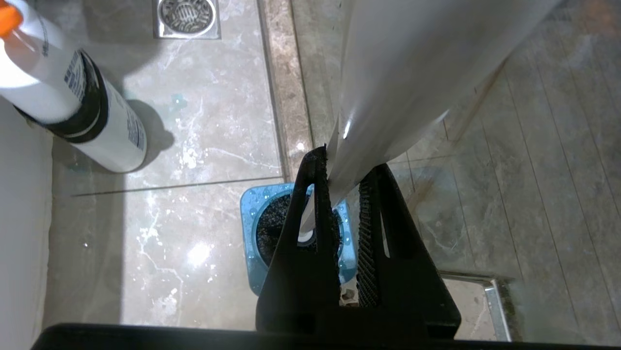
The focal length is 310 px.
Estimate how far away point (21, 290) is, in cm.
34.0
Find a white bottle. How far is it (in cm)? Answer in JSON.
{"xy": [57, 89], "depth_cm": 23.8}
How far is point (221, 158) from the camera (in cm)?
46.5
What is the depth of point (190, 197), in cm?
44.3
